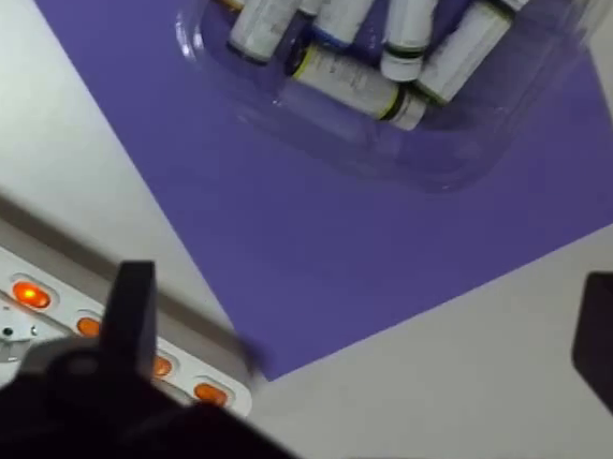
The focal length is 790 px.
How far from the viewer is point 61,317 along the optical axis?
0.443 m

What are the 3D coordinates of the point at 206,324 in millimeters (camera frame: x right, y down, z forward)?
(-64, 61, 503)

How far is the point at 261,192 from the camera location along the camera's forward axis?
1.540 ft

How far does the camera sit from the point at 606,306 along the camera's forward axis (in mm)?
157

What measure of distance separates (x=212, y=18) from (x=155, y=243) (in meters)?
0.141

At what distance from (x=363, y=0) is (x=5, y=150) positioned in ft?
0.699

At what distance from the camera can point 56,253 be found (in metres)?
0.453

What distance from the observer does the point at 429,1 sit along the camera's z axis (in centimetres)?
39.7

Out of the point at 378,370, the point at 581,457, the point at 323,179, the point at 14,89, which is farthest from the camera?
the point at 581,457

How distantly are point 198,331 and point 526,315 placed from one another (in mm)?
218

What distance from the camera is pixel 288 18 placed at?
0.389 metres

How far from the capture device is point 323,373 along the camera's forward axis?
0.539 m

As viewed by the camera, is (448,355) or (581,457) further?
(581,457)

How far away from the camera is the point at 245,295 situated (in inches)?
19.63

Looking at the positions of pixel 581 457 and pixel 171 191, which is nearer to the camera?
pixel 171 191

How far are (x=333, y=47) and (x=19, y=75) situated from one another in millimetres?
170

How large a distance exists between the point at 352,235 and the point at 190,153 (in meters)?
0.114

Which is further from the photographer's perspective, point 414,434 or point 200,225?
point 414,434

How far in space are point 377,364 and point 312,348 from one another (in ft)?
0.159

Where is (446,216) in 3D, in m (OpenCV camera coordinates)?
(0.085, -0.008, 0.497)

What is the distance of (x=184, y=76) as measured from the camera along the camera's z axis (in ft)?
1.411

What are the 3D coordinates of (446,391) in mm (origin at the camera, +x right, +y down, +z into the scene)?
(95, 112, 562)

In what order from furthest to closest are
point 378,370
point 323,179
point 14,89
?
point 378,370
point 323,179
point 14,89
